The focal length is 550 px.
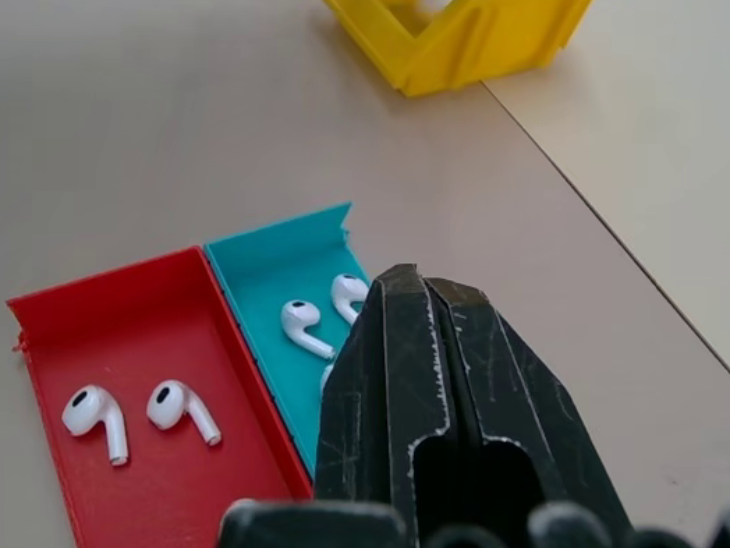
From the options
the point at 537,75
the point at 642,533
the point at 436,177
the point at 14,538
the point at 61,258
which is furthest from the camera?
the point at 537,75

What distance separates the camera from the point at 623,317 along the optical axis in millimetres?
294

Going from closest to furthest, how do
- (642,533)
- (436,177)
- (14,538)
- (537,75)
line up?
(642,533) → (14,538) → (436,177) → (537,75)

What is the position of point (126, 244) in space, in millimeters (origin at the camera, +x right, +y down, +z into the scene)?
(-109, -14, 254)

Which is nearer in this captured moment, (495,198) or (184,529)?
(184,529)

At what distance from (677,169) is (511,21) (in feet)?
0.51

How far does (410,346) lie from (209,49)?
327mm

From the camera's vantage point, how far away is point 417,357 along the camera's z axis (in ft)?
0.22

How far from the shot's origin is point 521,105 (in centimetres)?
37.8

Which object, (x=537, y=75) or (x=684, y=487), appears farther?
(x=537, y=75)

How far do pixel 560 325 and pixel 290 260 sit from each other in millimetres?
142

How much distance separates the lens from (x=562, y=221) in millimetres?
325

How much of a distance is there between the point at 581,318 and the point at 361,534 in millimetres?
266

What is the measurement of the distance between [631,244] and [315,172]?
193 millimetres

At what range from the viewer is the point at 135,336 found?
22.8cm

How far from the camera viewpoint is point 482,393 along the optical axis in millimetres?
64

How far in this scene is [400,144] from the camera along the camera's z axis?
1.086ft

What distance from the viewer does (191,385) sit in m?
0.22

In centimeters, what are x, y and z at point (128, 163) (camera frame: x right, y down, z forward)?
(-11.9, -5.6, 28.0)

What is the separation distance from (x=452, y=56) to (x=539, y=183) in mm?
96

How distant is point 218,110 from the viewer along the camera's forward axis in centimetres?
31.3

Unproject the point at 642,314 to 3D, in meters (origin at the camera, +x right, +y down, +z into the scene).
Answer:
(0.152, 0.022, 0.298)

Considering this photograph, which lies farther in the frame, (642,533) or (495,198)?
(495,198)
